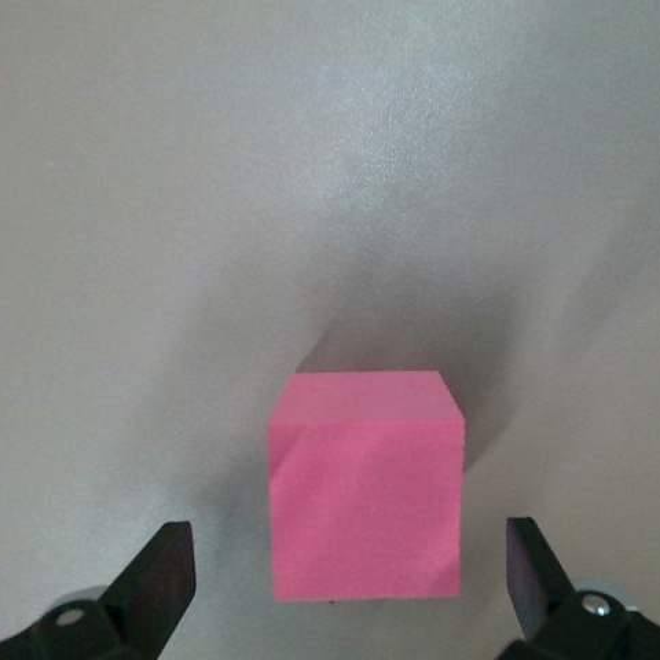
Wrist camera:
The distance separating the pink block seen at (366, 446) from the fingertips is 3 centimeters.
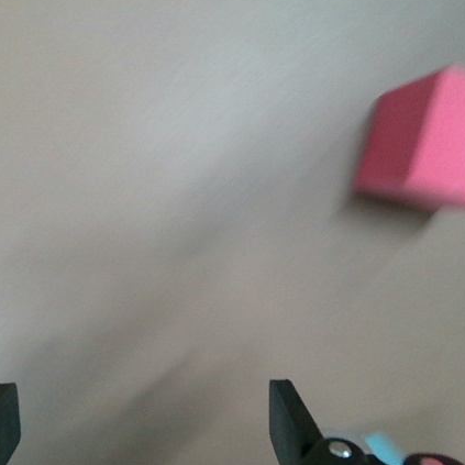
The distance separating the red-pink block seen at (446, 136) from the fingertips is 20 centimeters.
